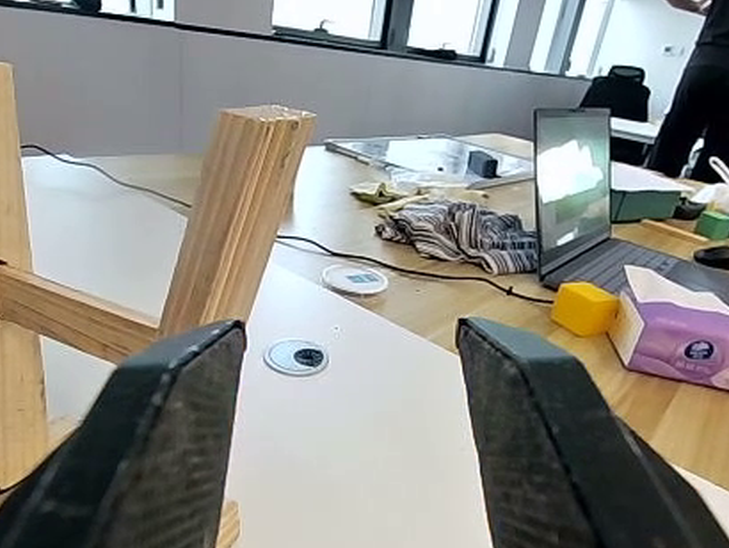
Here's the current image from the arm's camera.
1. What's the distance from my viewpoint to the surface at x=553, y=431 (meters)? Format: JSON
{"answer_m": 0.064}
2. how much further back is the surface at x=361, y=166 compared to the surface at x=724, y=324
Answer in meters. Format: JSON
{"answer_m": 0.839}
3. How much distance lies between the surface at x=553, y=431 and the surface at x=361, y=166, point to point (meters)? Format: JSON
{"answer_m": 1.395}
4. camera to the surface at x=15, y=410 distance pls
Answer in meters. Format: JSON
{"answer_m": 0.277}
